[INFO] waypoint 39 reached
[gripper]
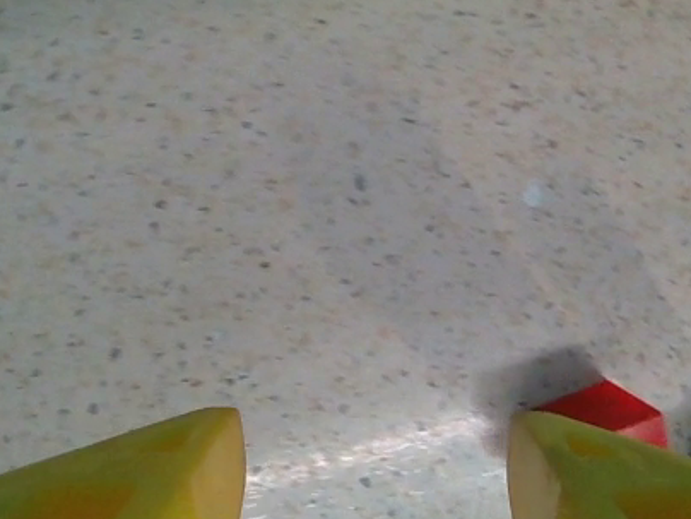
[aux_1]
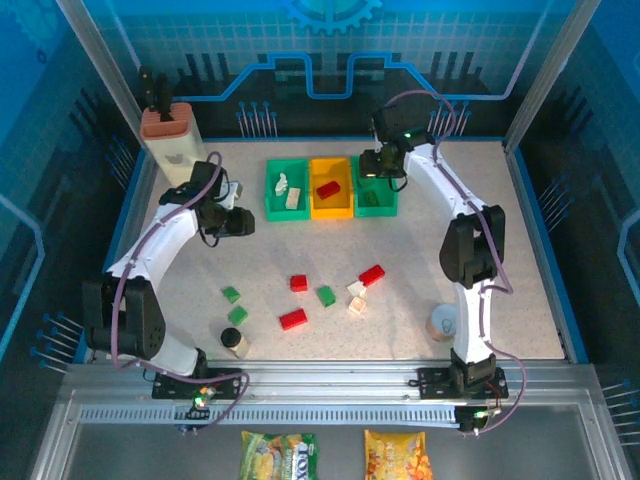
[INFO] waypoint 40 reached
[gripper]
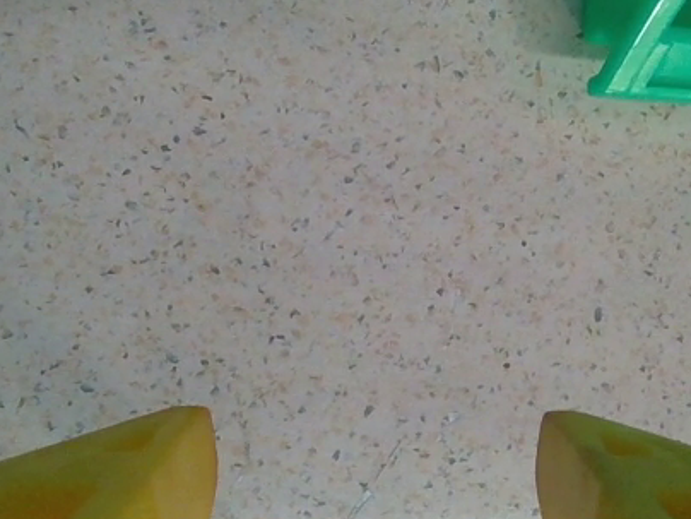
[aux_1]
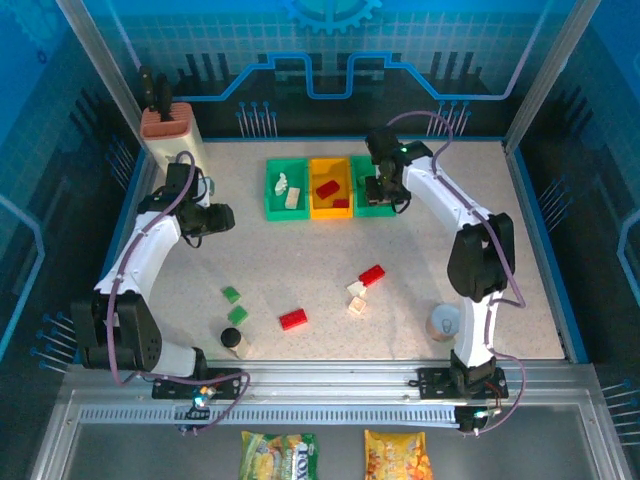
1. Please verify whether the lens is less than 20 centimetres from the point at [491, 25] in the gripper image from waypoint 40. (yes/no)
no
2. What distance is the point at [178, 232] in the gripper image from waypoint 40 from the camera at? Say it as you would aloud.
twenty-two centimetres
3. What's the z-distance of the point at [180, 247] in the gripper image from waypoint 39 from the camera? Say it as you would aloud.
twenty-one centimetres
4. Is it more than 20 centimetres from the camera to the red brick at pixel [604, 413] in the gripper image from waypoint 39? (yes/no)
yes
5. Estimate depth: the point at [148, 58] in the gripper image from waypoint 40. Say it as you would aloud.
twenty-two centimetres
